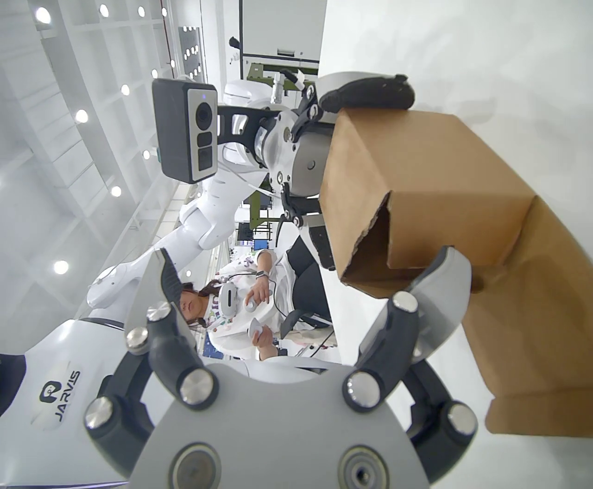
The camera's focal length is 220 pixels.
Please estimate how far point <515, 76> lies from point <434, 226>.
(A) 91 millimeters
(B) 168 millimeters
(A)

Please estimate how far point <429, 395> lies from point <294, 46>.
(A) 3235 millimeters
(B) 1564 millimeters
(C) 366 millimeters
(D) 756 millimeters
(B)

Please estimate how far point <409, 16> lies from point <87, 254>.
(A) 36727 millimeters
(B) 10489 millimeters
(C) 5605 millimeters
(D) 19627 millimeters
(C)

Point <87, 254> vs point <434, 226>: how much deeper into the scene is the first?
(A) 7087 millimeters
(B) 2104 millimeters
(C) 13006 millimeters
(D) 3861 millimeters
(D)

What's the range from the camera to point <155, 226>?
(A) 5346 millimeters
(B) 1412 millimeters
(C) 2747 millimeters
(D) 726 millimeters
(A)

